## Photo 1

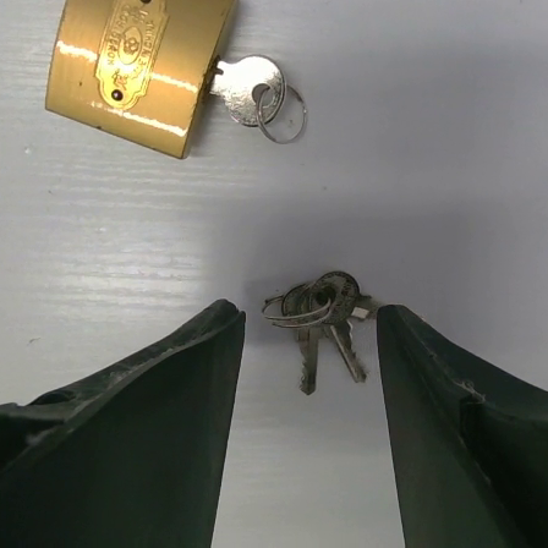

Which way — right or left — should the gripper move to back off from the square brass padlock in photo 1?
Right.
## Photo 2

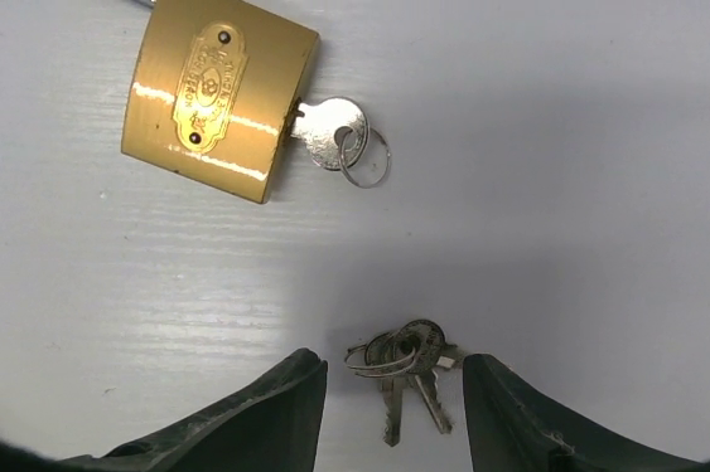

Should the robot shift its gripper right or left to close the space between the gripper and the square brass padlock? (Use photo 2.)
Left.
